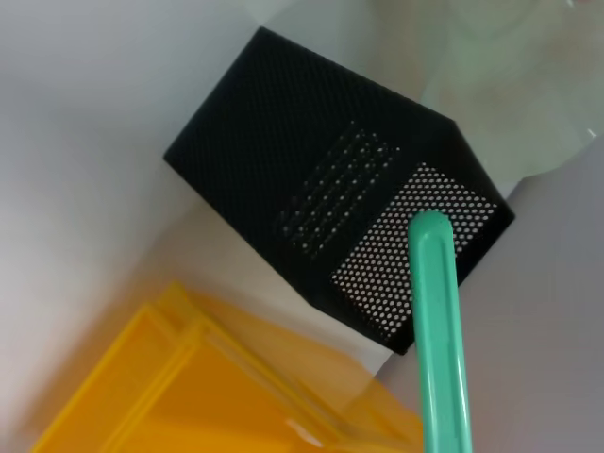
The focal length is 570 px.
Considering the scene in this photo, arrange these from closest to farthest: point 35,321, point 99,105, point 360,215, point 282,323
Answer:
1. point 360,215
2. point 99,105
3. point 35,321
4. point 282,323

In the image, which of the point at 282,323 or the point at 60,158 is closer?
the point at 60,158

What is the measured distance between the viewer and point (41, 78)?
20.4 centimetres

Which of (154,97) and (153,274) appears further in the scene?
(153,274)

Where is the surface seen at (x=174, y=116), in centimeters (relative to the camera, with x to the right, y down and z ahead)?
(-5.7, -4.7, 24.2)

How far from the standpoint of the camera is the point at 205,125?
24.0cm

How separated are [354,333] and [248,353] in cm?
19.7

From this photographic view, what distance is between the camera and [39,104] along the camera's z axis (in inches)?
8.19

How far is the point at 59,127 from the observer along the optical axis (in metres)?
0.216

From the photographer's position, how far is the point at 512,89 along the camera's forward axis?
34.8 cm

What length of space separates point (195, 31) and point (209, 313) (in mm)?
114

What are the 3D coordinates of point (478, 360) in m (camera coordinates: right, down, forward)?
(0.123, 0.097, 0.418)

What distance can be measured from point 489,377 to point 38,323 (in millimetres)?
300

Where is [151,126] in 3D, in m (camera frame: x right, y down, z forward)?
(-0.065, -0.042, 0.238)

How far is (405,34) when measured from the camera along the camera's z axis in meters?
0.297

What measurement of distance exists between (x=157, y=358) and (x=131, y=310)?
2.21 inches

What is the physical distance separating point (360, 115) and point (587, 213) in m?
0.270

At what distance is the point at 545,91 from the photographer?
347 mm

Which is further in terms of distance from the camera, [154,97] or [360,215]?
[154,97]

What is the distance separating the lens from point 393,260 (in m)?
0.236

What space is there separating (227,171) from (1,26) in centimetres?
8.8

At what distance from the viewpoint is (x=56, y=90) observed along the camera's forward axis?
0.209 m

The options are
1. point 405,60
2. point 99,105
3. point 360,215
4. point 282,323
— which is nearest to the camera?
point 360,215
